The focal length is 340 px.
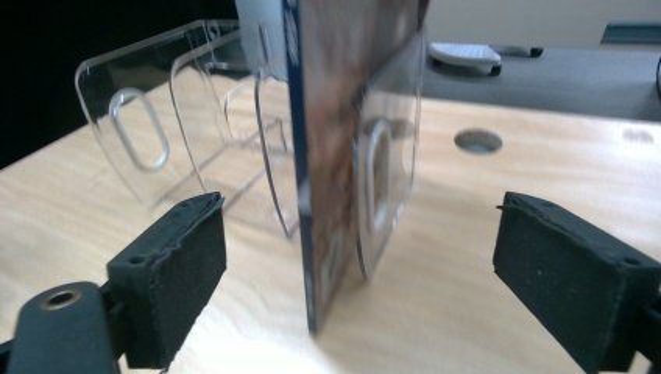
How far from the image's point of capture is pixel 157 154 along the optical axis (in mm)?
345

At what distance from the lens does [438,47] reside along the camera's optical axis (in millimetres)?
1787

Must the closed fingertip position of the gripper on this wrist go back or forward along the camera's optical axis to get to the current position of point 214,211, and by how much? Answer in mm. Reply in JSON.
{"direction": "back", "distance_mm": 25}

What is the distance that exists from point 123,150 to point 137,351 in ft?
0.958

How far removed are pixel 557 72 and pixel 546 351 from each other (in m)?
1.945

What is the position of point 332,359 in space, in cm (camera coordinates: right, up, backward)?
(0.2, -10.8, -21.1)

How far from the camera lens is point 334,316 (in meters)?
0.233

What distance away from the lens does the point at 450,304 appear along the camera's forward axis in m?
0.229

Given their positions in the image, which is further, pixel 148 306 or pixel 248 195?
pixel 248 195

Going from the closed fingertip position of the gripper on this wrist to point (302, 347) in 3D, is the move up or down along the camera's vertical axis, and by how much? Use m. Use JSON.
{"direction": "down", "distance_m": 0.095}

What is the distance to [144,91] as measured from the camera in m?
0.309

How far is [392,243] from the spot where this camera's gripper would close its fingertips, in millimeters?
172

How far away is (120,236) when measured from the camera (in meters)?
0.323

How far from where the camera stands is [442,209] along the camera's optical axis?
0.298 meters

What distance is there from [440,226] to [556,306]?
213 millimetres

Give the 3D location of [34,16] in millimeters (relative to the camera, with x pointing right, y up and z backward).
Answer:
(-997, 582, -1143)

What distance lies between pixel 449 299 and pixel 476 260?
41 millimetres

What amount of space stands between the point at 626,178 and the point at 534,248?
0.312 metres

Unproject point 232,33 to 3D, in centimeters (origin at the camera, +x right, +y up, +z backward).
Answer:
(-9.3, 15.1, -32.8)

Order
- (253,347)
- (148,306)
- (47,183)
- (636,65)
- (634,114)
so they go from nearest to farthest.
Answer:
(148,306) → (253,347) → (47,183) → (634,114) → (636,65)

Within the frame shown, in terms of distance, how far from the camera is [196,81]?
312mm

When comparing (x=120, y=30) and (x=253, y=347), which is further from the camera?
(x=120, y=30)

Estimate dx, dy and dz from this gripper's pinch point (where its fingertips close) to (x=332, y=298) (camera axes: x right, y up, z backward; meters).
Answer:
(-0.006, -0.069, -0.123)

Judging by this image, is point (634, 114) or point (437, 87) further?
point (437, 87)

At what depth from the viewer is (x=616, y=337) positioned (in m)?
0.062

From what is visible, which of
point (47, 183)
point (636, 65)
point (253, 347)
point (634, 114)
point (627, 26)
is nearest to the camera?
point (253, 347)

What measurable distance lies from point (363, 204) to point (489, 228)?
0.428 feet
